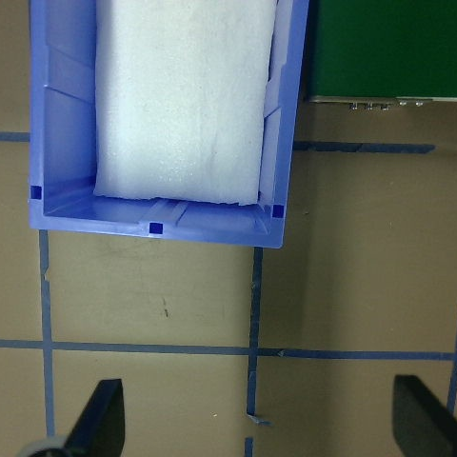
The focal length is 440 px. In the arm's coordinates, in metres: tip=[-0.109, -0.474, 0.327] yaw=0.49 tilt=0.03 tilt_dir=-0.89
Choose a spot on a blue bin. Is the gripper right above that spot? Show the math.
Blue bin: at (64, 204)
Spot straight below the gripper: (232, 239)
Gap right in the image ≈ -0.148 m
Gap up in the image ≈ 0.053 m
Image right, in the arm's axes = (cos(yaw), sin(yaw)) = (cos(0.49), sin(0.49)) = (0.882, 0.471)
Image up, in the arm's axes = (-sin(yaw), cos(yaw)) = (-0.471, 0.882)
Move = gap right × image right + gap up × image up = -0.148 × (0.882, 0.471) + 0.053 × (-0.471, 0.882) = (-0.155, -0.023) m
Goal = tip + move = (-0.109, -0.474) + (-0.155, -0.023) = (-0.264, -0.497) m
Length of the move = √((-0.155)² + (-0.023)²) = 0.157 m
Lined up (within 0.02 m)? 0.157 ≥ 0.02, so no
